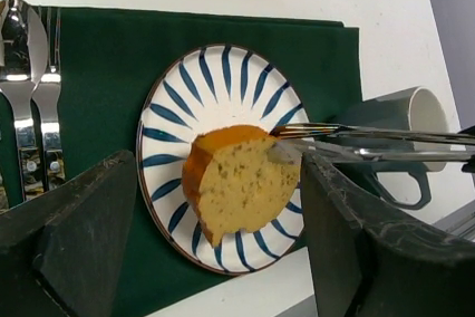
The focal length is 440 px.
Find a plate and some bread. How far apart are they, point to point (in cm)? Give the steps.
Plate: at (216, 86), depth ≈ 40.1 cm
Bread: at (236, 191), depth ≈ 34.5 cm
Difference in the image plane ≈ 8.8 cm
Depth difference = 40.1 - 34.5 = 5.6 cm
Distance = √(difference in the image plane² + depth difference²) = √(8.8² + 5.6²) = 10.4 cm
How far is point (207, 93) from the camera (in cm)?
39.3
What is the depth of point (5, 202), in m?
0.277
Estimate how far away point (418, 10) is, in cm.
72.4
